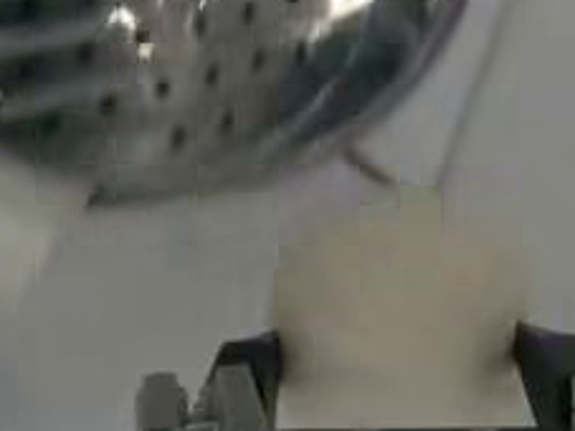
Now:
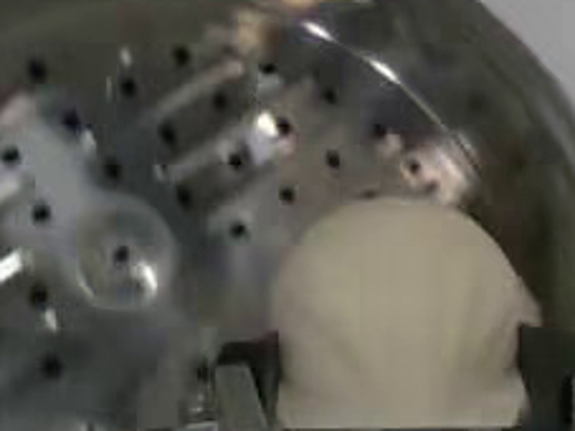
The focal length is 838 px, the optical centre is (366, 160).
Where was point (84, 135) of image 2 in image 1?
out of view
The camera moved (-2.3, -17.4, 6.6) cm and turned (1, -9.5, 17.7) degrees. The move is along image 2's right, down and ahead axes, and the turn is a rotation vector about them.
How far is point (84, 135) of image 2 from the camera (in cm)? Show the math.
Match in image 1: out of view, so can't triangulate
Depth ≈ 30.9 cm
